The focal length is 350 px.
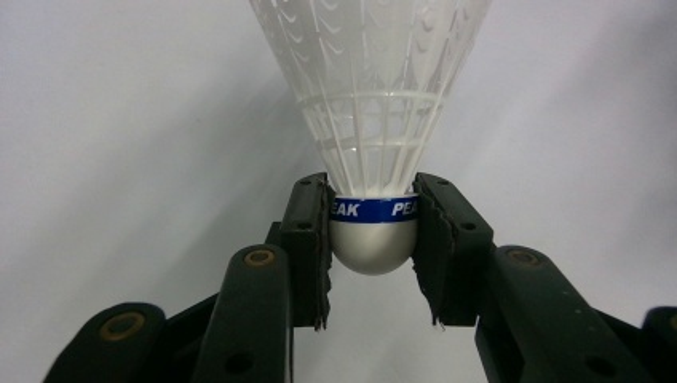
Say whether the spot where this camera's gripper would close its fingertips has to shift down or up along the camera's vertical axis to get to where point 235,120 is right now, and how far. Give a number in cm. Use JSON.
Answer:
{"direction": "up", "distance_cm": 3.9}

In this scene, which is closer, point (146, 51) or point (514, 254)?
point (514, 254)

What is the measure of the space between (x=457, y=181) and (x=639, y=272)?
0.324 feet

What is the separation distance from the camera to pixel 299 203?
0.09 meters

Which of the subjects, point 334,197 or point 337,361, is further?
point 337,361

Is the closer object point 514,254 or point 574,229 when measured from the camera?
point 514,254

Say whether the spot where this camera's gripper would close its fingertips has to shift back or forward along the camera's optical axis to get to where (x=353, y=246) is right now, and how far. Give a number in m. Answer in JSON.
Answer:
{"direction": "back", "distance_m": 0.023}

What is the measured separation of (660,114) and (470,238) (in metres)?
0.18

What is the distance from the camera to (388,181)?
8.6cm

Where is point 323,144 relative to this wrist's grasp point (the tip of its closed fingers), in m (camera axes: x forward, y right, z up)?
(-0.026, -0.014, 0.018)

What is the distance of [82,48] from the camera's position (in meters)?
0.15

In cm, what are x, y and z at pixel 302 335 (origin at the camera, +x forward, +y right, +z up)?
(14.9, -1.5, -6.3)

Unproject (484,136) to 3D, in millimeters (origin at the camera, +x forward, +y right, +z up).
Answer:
(166, 71, 26)

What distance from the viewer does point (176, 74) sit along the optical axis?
15.8cm

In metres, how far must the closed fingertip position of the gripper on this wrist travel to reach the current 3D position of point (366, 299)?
0.06

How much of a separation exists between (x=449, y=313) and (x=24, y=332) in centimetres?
16.7

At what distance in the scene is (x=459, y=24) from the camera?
7.5 cm

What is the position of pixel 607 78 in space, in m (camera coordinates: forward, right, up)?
(0.175, 0.138, 0.057)

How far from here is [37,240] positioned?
0.14m

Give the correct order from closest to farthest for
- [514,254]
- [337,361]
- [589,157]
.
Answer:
1. [514,254]
2. [337,361]
3. [589,157]

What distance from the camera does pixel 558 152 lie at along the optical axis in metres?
0.17

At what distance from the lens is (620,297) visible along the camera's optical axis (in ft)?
0.53

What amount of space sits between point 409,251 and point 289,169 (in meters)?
0.08

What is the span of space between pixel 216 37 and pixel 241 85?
26mm

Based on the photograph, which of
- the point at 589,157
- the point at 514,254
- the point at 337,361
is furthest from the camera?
the point at 589,157

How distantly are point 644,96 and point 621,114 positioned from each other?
0.02m

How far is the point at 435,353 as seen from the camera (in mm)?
152
